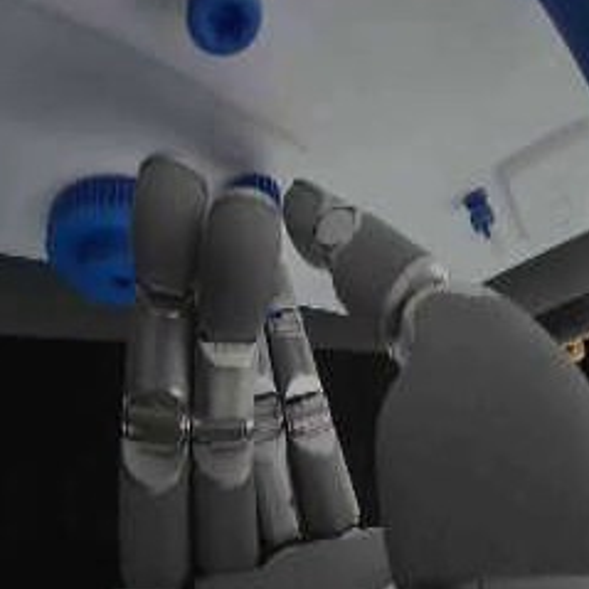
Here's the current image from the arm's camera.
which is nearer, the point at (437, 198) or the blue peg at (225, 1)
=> Going with the blue peg at (225, 1).
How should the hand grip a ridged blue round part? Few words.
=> Pinch its ridged rim between thumb and fingertips.
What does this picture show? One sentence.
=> A grey robotic hand with jointed fingers is reaching toward a white surface that has blue round parts on it.
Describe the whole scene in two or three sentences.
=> A grey humanoid-style robot hand fills the lower part of the view, with its thumb on the right and its fingers on the left. Beyond the fingertips is a pale white surface with several blue parts, some of them round and ridged. The area below the white surface is mostly dark.
